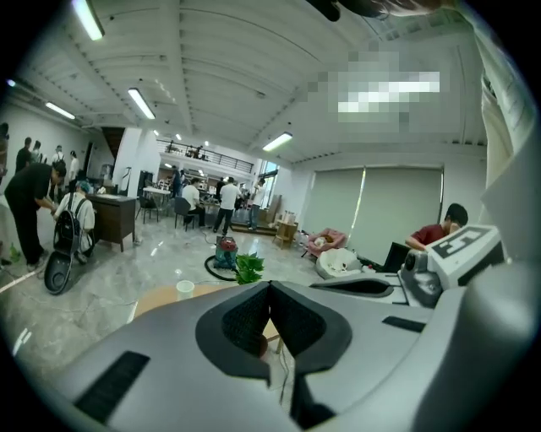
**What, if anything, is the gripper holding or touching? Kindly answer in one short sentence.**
The gripper does not appear to be holding anything.

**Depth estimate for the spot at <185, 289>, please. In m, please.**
Around 0.49 m.

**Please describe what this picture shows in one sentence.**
The picture is a wide-angle view past a grey and black gripper into a spacious, white-ceilinged indoor workspace, where several people are standing or sitting among desks, chairs and assorted equipment.

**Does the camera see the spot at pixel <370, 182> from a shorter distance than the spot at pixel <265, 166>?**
Yes.

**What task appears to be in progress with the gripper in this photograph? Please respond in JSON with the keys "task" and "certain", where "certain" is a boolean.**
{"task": "No specific manipulation task is evident; the gripper is simply in view within a busy indoor workspace.", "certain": false}

